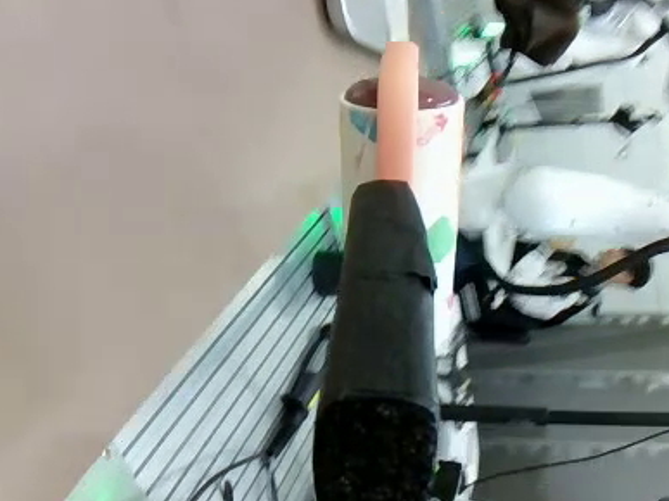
Find the distance between the surface at (x=4, y=63) and the printed cup @ (x=443, y=135).
=> 0.263 metres
Estimate how far from the lens the printed cup @ (x=443, y=135) is.
=> 0.183 metres
From this vantage point, how far off is the brush @ (x=382, y=377)?
=> 0.093 metres
Say the depth of the surface at (x=4, y=63).
=> 0.310 metres
which is deeper the surface at (x=476, y=173) or the surface at (x=151, y=486)
=> the surface at (x=476, y=173)
